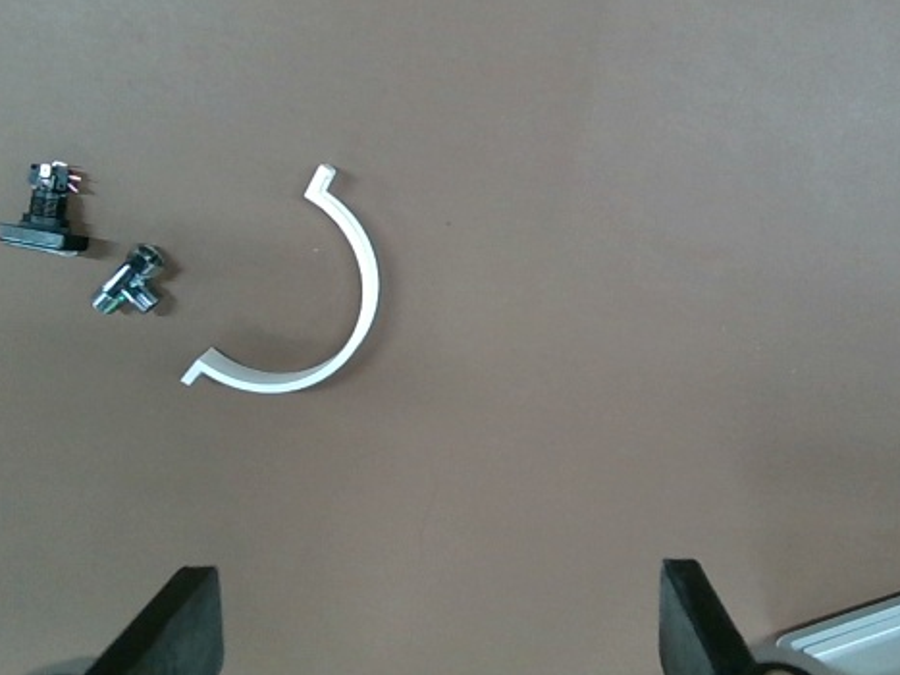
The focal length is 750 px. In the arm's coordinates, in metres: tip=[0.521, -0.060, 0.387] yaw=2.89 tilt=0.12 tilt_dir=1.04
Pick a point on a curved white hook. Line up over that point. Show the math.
Curved white hook: at (212, 365)
Where the gripper would land: (495, 273)
Error right in the image ≈ -0.209 m
Error up in the image ≈ -0.063 m
Image right, in the arm's axes = (cos(yaw), sin(yaw)) = (cos(2.89), sin(2.89)) = (-0.969, 0.249)
Image up, in the arm's axes = (-sin(yaw), cos(yaw)) = (-0.249, -0.969)
Move = error right * image right + error up * image up = -0.209 * (-0.969, 0.249) + (-0.063) * (-0.249, -0.969) = (0.218, 0.009) m
Goal = tip + move = (0.521, -0.060) + (0.218, 0.009) = (0.739, -0.051) m
Length of the move = sqrt(0.218^2 + 0.009^2) = 0.218 m
Already lined up (within 0.02 m)? 0.218 >= 0.02, so no
